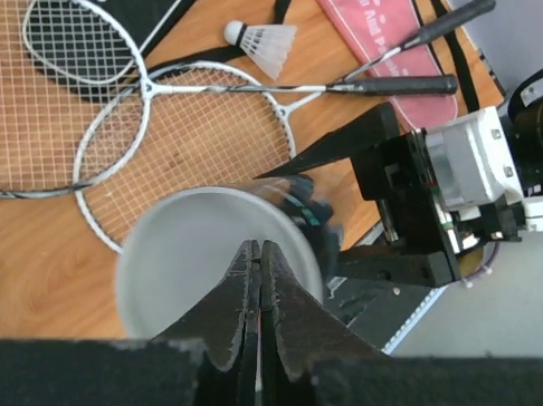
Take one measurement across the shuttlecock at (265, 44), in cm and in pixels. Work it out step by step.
Real span ~ 7.6 cm
Opposite edges: (225, 28), (288, 54)
Span in pixels = sqrt((288 - 225)**2 + (54 - 28)**2) = 68 px
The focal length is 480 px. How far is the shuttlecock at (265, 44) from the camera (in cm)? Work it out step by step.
Distance from the camera = focal length * real span / span in pixels = 480 * 7.6 / 68 = 53.6 cm
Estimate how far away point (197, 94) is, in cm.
52.4
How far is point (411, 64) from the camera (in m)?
0.662
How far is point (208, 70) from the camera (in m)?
0.533
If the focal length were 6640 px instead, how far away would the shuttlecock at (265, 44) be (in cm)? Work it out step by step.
Distance from the camera = focal length * real span / span in pixels = 6640 * 7.6 / 68 = 742.1 cm
